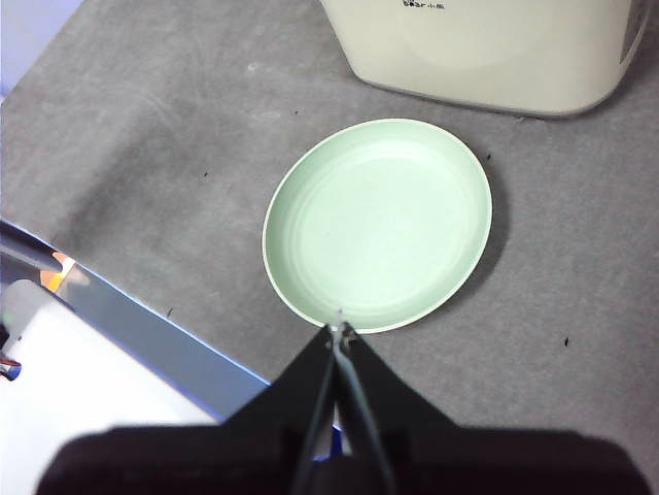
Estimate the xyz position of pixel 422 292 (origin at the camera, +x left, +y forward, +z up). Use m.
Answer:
(-0.066, 0.362, -0.036)

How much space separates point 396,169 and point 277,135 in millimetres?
149

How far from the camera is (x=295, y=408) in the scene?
84 millimetres

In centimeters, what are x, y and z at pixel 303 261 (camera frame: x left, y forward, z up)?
(3.1, 41.1, -1.4)

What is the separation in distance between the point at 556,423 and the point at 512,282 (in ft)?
0.33

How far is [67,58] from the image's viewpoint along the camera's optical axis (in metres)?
0.72

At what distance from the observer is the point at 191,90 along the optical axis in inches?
22.75

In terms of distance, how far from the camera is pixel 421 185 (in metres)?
0.40

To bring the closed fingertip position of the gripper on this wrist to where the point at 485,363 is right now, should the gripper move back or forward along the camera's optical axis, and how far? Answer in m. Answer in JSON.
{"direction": "forward", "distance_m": 0.198}

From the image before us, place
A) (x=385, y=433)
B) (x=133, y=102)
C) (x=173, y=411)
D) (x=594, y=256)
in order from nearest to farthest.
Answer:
(x=385, y=433) < (x=594, y=256) < (x=173, y=411) < (x=133, y=102)

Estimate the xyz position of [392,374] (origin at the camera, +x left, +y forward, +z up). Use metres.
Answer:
(-0.012, 0.100, -0.028)

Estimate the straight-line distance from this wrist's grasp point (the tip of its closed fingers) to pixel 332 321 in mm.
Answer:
238

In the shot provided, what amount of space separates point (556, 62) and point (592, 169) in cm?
9.0

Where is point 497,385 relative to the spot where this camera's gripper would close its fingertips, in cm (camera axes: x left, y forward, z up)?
(-11.1, 18.9, -7.0)

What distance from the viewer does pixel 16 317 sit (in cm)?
52.1

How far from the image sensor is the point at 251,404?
0.09 meters

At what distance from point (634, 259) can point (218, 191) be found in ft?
1.24

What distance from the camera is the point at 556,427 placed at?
0.30m

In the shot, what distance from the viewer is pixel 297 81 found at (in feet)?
1.70

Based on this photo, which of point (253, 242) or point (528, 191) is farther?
point (253, 242)

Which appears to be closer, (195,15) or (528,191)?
(528,191)

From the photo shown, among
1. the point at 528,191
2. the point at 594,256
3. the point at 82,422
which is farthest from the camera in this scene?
the point at 82,422

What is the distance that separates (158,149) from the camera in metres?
0.55

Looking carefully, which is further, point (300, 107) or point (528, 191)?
point (300, 107)

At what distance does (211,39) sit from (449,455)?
2.126 ft

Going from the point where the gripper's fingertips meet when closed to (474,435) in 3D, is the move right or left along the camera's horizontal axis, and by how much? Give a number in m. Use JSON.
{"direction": "right", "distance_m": 0.017}

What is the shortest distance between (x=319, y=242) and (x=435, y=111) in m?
0.16
